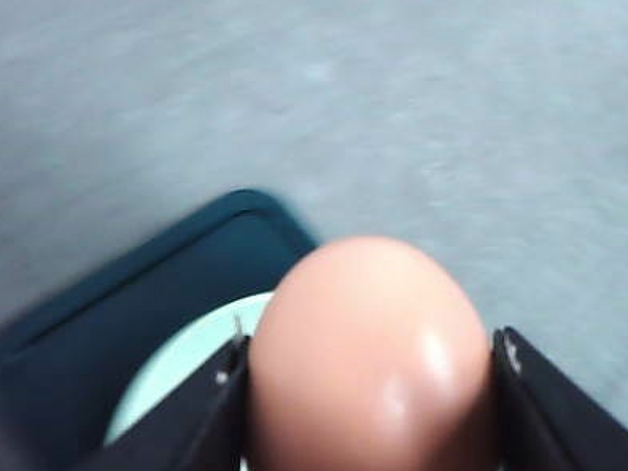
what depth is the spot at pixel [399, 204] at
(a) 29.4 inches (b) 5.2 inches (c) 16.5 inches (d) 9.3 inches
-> (c)
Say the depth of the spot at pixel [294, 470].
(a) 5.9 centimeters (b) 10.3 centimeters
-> (b)
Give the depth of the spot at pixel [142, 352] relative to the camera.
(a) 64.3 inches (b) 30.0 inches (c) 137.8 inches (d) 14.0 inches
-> (d)
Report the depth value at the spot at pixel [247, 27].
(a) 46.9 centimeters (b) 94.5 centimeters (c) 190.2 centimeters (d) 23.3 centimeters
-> (a)
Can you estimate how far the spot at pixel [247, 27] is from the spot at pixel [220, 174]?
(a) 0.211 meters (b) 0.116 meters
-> (b)
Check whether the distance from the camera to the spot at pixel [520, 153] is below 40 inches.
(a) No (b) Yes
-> (b)
